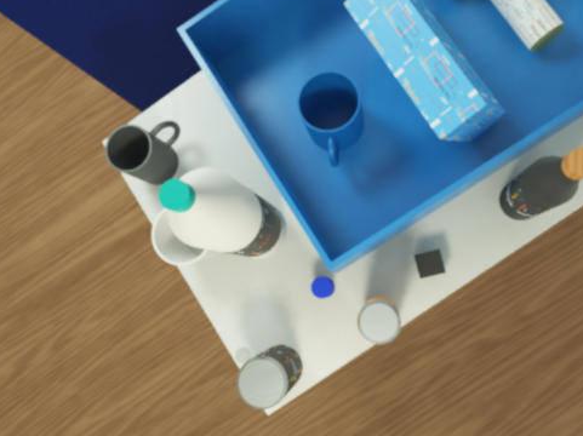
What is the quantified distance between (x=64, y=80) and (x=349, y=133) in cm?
132.2

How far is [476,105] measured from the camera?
556 millimetres

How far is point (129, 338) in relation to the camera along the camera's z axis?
4.944ft

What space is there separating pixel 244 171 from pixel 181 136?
123mm

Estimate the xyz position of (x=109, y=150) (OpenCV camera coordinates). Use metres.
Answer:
(-0.265, -0.098, 0.734)

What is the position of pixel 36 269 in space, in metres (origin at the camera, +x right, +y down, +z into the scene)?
(-0.804, 0.163, 1.595)

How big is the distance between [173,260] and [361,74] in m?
0.401

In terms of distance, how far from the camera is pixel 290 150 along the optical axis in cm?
76.8

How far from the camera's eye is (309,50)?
2.573 feet

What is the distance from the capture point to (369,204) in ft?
2.409

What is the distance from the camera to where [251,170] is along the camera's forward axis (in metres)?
0.780

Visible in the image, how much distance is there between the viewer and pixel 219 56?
797 millimetres

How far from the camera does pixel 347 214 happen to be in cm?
73.8

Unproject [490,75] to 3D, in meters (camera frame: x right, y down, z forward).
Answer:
(0.299, -0.214, 0.725)

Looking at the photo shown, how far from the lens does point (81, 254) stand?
1.572 metres
